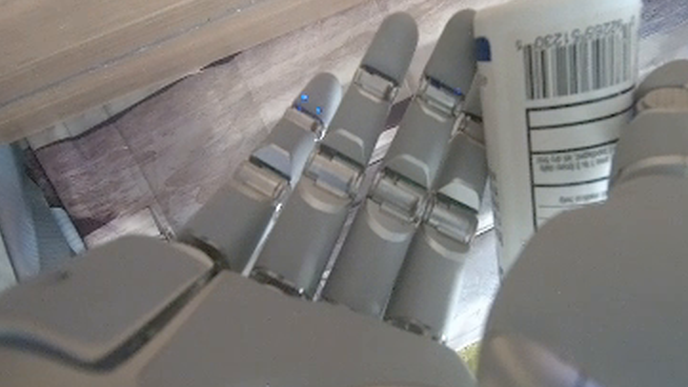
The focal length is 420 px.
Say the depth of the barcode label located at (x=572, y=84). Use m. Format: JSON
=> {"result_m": 0.096}
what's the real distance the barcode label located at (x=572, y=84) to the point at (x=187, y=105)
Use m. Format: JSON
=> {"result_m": 0.680}
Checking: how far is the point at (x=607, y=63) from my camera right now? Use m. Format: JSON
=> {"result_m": 0.094}
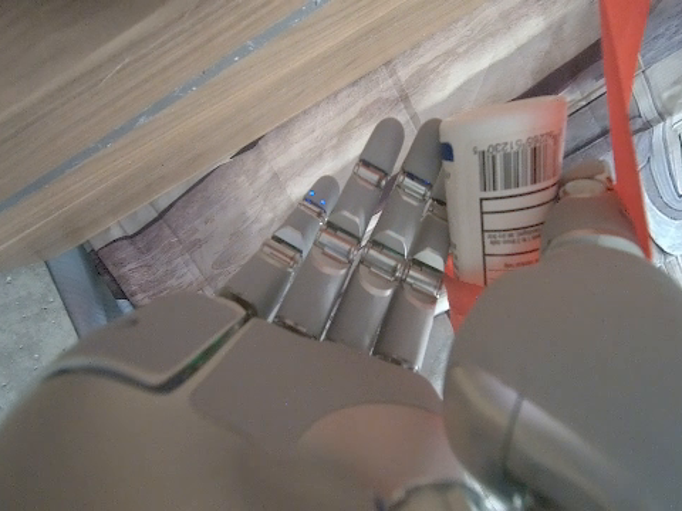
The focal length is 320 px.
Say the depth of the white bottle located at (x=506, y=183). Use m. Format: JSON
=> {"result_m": 0.092}
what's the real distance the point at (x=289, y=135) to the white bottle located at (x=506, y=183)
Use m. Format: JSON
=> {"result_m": 0.491}
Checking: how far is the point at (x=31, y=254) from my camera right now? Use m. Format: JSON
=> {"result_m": 0.502}
